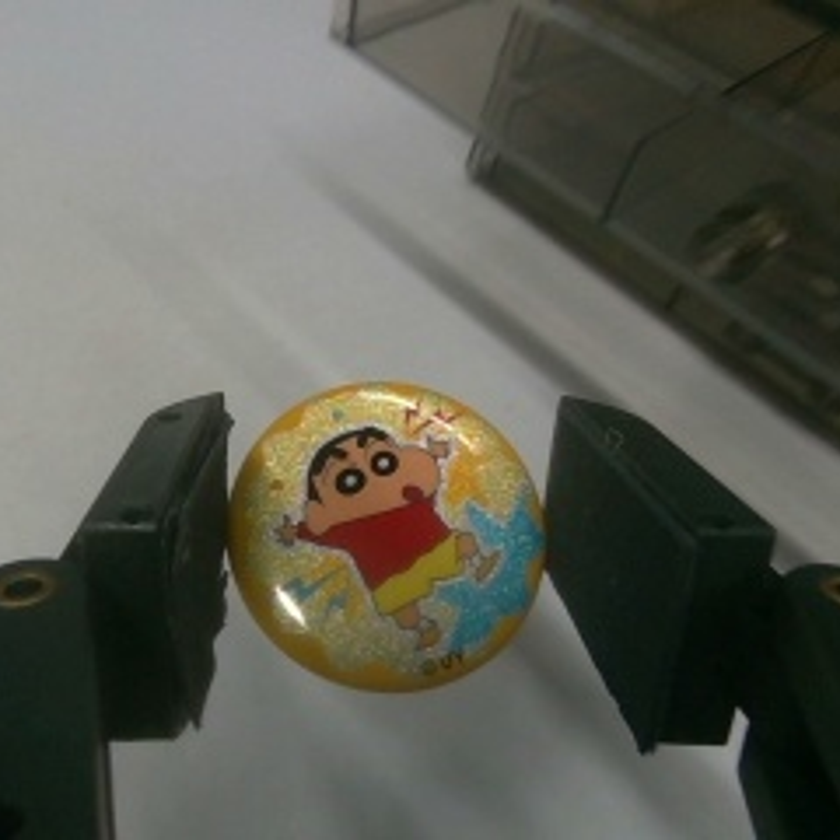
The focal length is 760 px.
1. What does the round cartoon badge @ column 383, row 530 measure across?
3.6 centimeters
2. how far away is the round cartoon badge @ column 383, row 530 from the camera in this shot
8.6 centimeters
